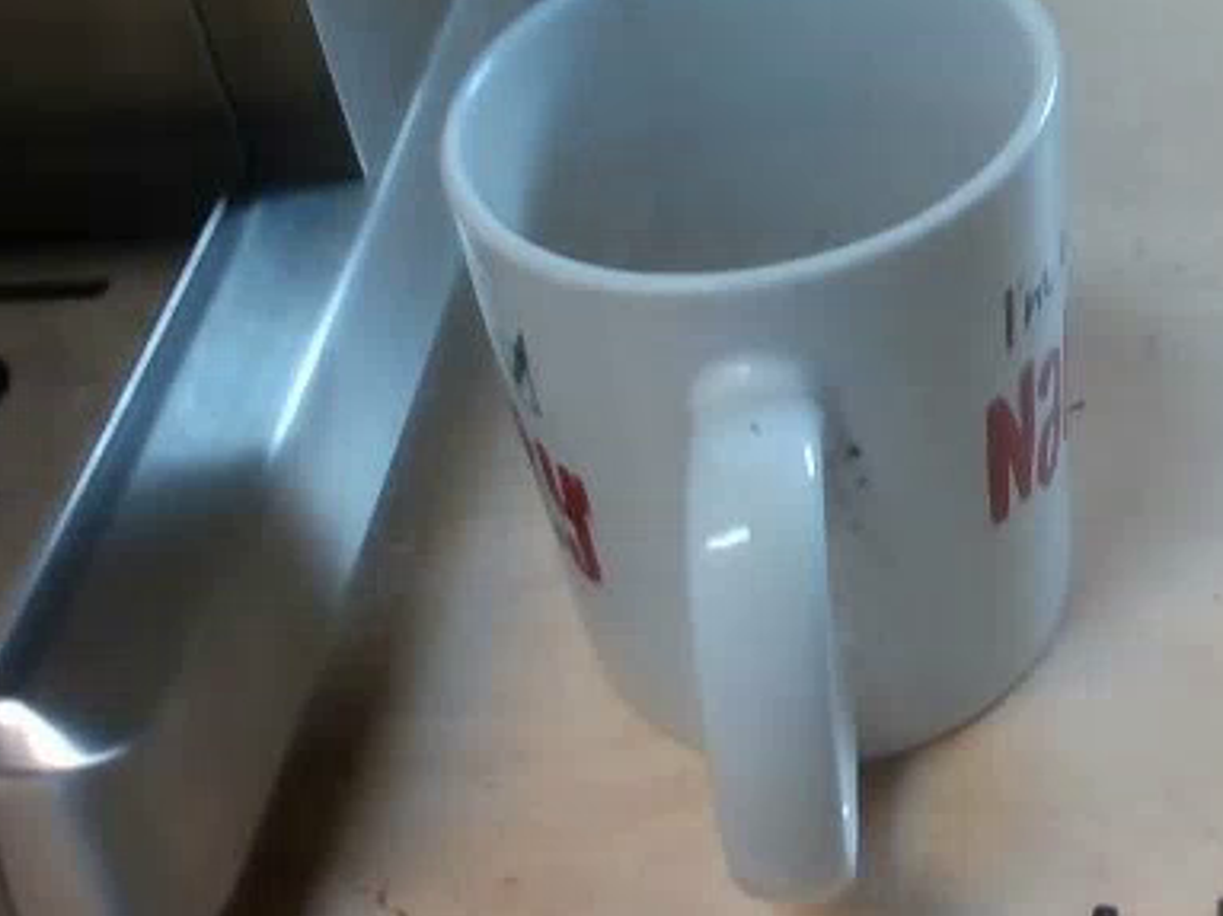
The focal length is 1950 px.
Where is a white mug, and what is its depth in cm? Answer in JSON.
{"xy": [755, 167], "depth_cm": 29.8}
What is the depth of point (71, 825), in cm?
25.8
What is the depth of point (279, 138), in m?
0.328
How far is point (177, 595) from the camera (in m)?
0.270
